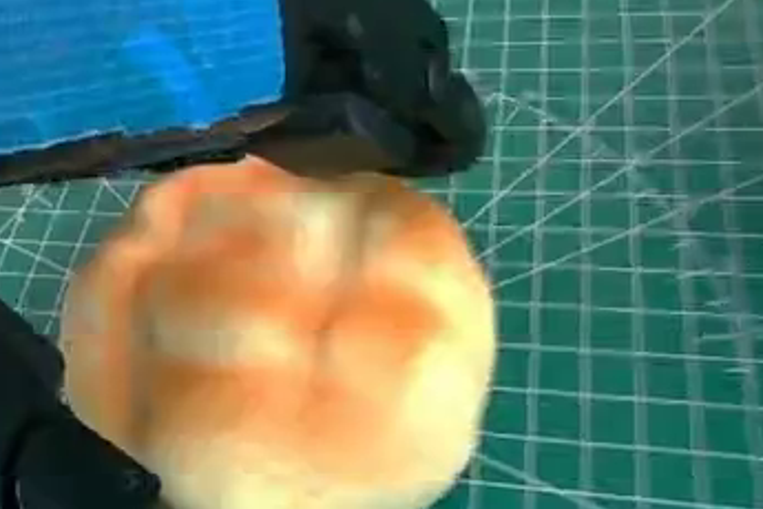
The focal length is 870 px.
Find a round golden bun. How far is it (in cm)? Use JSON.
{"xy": [281, 364], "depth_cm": 13.2}
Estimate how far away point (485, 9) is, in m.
0.225
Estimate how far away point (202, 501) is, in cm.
12.9
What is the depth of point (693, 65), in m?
0.201
